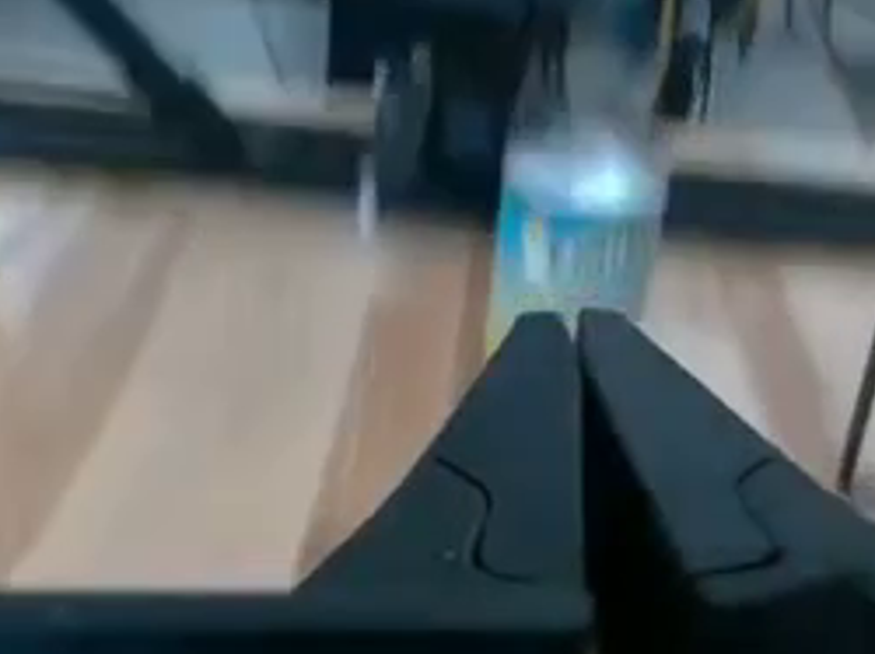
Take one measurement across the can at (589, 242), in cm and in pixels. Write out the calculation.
Real size ≈ 6.2 cm
Opposite edges: (498, 234), (655, 248)
Size in the image = √((655 − 498)² + (248 − 234)²) = 158 px
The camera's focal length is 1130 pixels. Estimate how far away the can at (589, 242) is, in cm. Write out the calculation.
Depth = focal length × real size ÷ size in the image = 1130 × 6.2 ÷ 158 = 44.3 cm
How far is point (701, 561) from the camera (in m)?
0.06
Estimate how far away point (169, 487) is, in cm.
40.5
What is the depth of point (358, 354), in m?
0.50
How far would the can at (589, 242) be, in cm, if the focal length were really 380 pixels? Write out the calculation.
Depth = focal length × real size ÷ size in the image = 380 × 6.2 ÷ 158 = 14.9 cm
